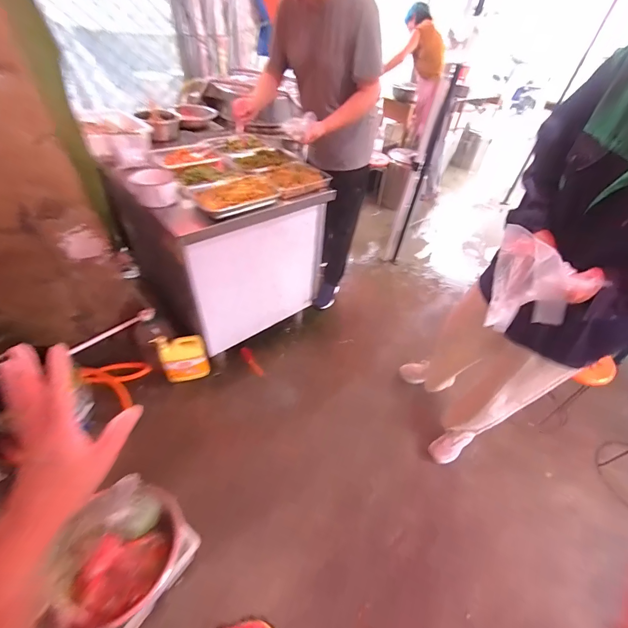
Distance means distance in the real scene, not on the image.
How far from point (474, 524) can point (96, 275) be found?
195.0cm

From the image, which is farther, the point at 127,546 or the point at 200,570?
the point at 200,570

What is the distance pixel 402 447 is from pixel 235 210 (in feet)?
4.149

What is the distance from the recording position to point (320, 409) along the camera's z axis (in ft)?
5.310

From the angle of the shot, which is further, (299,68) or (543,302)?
(299,68)

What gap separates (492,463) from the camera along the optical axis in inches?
54.66

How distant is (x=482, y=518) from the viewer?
1286 mm

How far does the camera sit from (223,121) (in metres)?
2.132

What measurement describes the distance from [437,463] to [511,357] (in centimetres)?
66.7

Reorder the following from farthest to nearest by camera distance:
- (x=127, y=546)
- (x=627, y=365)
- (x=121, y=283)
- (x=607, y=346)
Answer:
1. (x=627, y=365)
2. (x=121, y=283)
3. (x=127, y=546)
4. (x=607, y=346)

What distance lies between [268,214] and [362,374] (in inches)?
35.20

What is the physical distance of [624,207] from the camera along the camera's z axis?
0.609m

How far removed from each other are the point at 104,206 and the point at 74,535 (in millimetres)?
1221

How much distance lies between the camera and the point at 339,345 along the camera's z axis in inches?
68.08

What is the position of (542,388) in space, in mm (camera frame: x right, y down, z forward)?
(729, 238, 1003)

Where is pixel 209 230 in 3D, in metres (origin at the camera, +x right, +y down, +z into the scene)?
(-0.373, -0.296, 1.193)

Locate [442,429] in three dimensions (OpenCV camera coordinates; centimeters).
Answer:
(60.0, 53.9, 148.0)

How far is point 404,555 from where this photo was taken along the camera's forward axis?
1211 millimetres

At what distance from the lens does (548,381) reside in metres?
0.972

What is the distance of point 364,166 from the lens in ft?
5.691

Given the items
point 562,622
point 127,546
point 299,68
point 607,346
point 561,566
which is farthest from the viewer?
point 299,68

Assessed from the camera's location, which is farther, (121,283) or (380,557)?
(121,283)

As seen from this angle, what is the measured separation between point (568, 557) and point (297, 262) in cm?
159.7
